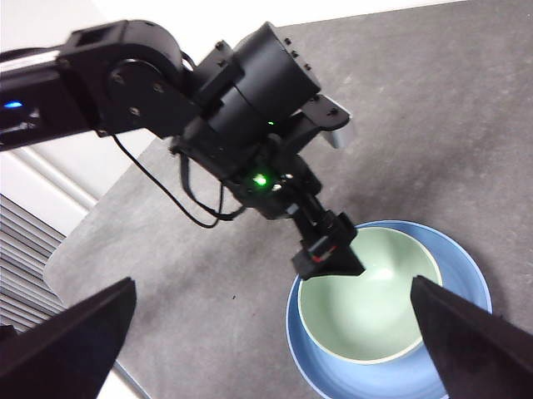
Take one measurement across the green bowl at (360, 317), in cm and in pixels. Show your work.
Actual size ≈ 13.4 cm
Edge pixels: (321, 347), (428, 251)
Size in pixels = √((428 - 321)² + (347 - 251)²) = 144 px
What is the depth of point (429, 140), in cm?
50.1
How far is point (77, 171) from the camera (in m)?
1.414
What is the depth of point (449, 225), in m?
0.416
